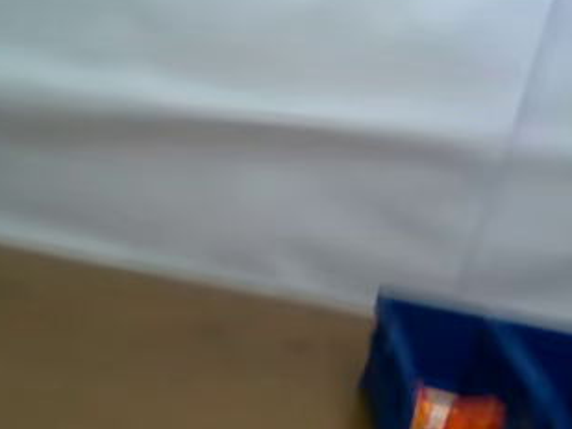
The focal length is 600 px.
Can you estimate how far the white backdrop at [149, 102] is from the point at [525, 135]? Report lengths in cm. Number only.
36.0
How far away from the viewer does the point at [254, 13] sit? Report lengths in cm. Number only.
55.9
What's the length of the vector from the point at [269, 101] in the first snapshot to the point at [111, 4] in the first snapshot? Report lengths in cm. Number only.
17.0
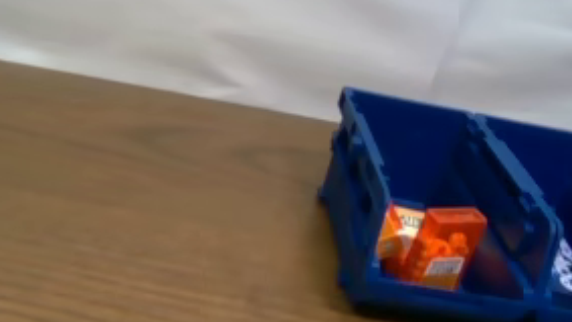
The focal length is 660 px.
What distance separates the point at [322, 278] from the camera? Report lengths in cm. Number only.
42.3
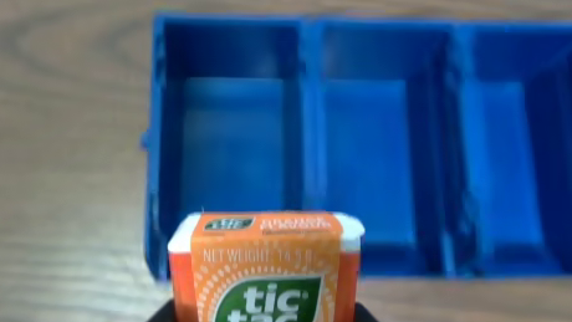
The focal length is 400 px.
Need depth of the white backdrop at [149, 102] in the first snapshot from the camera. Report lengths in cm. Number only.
58.2
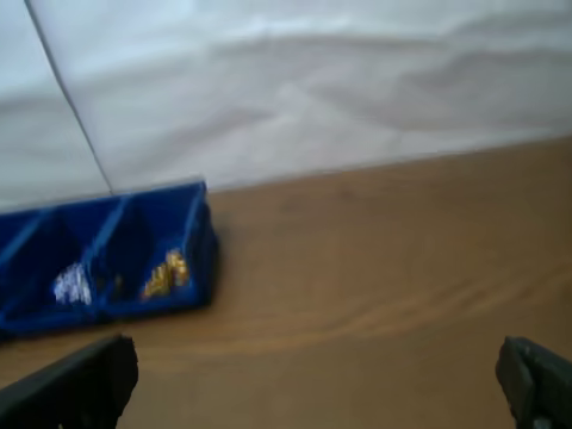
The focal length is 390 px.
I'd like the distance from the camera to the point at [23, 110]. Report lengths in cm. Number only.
57.1
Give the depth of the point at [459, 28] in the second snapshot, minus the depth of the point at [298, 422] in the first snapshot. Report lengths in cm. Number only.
14.6
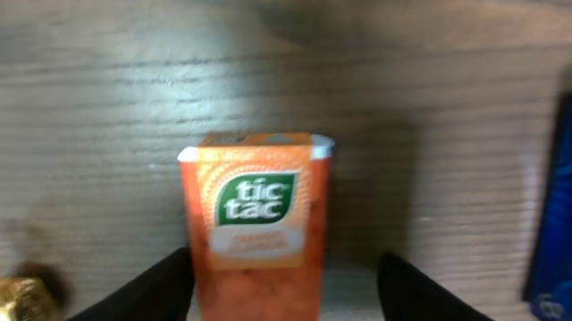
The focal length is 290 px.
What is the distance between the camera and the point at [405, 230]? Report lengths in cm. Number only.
9.6
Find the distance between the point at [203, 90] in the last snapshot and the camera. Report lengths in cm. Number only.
8.2
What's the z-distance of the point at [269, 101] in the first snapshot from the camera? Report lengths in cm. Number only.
57.8
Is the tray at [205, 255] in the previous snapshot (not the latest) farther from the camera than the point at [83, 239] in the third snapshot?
yes
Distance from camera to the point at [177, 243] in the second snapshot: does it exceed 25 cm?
yes
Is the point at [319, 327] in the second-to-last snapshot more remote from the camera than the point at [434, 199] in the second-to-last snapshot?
no
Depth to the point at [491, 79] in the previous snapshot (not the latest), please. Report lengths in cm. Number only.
55.6
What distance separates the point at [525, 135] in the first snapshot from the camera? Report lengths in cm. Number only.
58.2
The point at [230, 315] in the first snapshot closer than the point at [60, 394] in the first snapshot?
no
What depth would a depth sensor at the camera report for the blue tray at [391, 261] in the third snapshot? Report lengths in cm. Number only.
29.8
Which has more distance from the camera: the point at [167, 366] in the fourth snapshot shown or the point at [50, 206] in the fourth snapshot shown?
point at [50, 206] in the fourth snapshot shown
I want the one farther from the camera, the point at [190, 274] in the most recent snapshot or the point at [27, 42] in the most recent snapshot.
point at [190, 274] in the most recent snapshot
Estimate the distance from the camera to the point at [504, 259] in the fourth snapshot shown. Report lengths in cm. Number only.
40.4
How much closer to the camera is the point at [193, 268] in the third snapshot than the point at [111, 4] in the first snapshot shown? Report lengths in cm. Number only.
49.1
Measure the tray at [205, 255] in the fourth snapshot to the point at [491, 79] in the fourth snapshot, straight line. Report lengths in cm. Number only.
48.0
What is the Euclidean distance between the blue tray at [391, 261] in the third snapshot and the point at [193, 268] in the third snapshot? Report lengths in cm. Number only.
25.2
